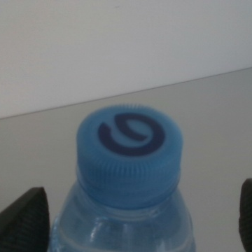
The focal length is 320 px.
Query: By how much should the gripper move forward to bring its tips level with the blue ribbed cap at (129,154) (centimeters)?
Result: About 19.3 centimeters.
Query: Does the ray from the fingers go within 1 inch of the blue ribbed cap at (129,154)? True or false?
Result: false
